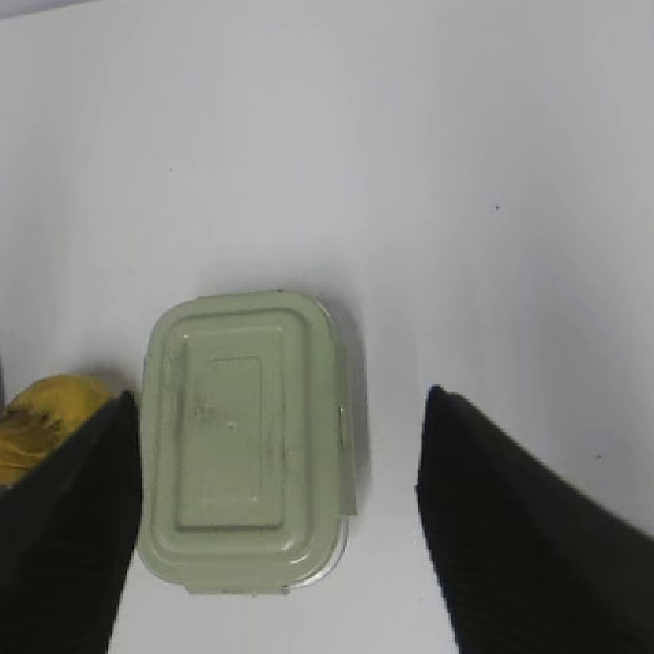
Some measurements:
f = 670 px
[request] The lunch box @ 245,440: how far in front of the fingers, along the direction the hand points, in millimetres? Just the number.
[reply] 164
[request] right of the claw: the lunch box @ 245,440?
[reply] no
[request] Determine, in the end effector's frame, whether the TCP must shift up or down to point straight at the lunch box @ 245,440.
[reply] down
